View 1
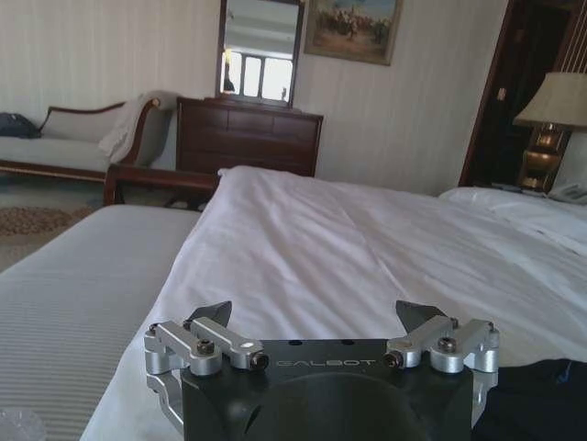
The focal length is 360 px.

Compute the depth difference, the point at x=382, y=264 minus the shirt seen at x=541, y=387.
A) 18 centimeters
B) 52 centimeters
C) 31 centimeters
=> C)
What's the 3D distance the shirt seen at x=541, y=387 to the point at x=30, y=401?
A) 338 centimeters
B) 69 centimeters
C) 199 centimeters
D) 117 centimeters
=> B)
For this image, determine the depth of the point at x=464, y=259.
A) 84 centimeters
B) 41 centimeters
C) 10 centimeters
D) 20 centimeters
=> A)
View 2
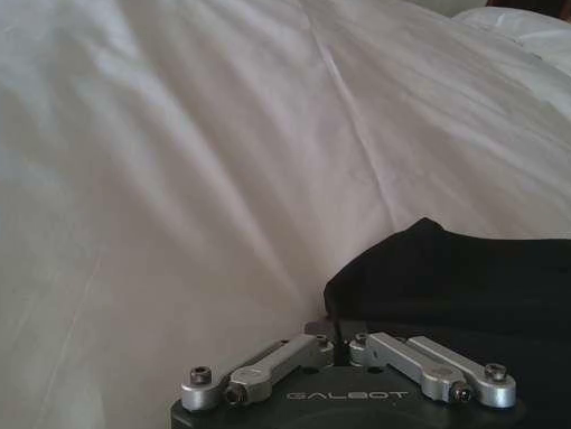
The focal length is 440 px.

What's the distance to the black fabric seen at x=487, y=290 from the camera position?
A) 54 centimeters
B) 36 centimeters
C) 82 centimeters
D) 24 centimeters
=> D)
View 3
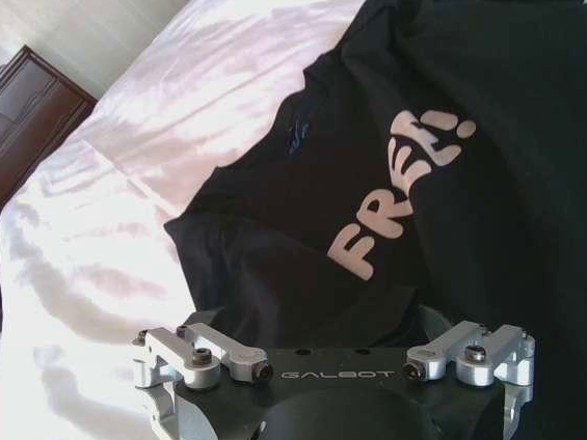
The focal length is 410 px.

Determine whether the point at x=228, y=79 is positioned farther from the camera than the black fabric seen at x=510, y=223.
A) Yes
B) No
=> A)
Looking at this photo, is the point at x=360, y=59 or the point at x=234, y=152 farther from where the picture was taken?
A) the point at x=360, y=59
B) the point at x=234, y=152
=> B)
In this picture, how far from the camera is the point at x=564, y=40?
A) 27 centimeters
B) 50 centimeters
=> A)
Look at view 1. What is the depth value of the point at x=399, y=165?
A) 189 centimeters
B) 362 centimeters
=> B)
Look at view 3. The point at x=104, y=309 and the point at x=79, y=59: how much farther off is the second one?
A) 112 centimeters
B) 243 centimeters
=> B)
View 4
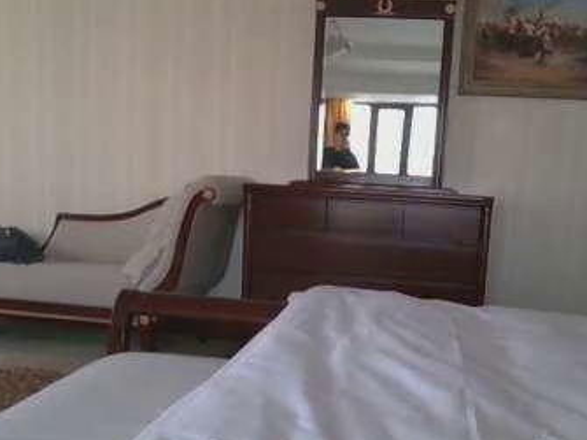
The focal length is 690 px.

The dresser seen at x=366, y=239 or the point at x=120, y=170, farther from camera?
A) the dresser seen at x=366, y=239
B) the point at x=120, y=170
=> B)
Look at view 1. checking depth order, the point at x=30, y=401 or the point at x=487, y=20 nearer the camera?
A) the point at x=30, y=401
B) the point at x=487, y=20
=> A)
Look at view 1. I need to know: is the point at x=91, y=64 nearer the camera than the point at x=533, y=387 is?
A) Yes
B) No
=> B)
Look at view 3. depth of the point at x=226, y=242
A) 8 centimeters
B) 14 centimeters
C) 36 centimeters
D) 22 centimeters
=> C)
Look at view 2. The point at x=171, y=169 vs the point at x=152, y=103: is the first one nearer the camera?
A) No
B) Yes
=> B)
